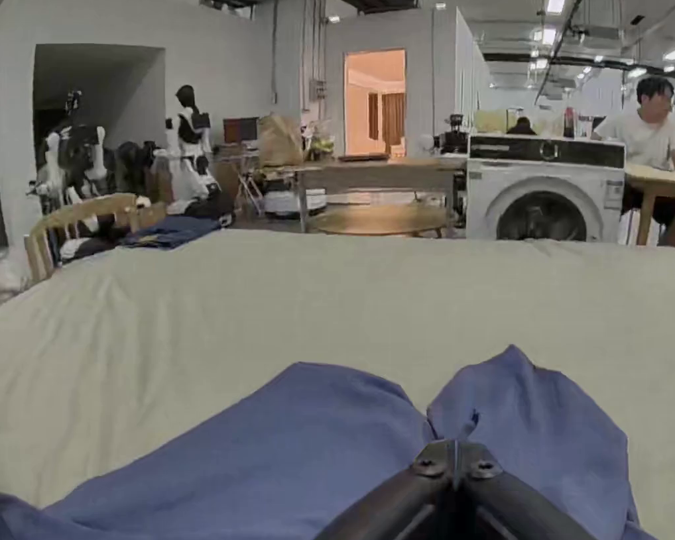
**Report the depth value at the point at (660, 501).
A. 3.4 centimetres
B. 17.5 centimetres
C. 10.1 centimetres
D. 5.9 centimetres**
B. 17.5 centimetres

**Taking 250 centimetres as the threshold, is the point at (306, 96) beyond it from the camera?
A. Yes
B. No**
A. Yes

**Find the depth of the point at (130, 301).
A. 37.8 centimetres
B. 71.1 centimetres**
B. 71.1 centimetres

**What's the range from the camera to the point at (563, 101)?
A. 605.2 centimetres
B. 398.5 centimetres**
A. 605.2 centimetres

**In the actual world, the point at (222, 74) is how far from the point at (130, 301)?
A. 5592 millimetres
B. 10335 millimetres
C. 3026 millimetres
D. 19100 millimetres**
A. 5592 millimetres

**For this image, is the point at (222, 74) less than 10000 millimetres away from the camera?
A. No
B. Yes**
B. Yes

